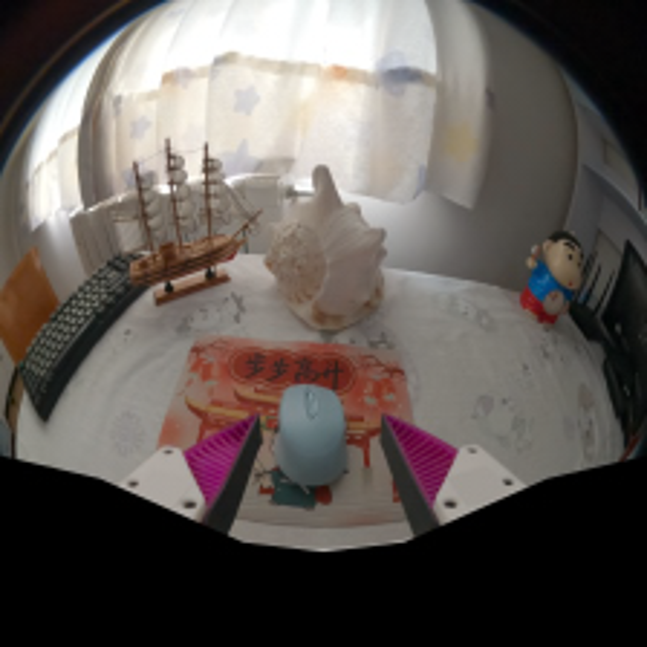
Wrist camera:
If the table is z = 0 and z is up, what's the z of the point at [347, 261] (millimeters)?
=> 88 millimetres
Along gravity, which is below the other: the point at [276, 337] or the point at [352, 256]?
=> The point at [276, 337]
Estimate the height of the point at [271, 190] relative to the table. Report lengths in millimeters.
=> 81 millimetres
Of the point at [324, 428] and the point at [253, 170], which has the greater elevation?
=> The point at [253, 170]
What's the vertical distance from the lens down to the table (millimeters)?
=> 236 millimetres
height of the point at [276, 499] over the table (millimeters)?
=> 0 millimetres
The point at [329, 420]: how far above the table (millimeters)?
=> 52 millimetres
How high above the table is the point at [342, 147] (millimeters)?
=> 197 millimetres
